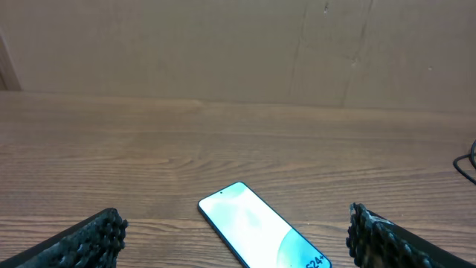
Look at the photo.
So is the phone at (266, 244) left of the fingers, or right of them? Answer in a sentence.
Relative to the gripper, the phone at (266, 244) is on the right.

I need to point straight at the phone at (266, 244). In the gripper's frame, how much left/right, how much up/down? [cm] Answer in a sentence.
The gripper should go 3.1 centimetres to the right and 15.2 centimetres down.

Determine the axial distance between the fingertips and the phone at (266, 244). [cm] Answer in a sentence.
The fingertips would come level with the phone at (266, 244) after a forward move of 11.4 centimetres.

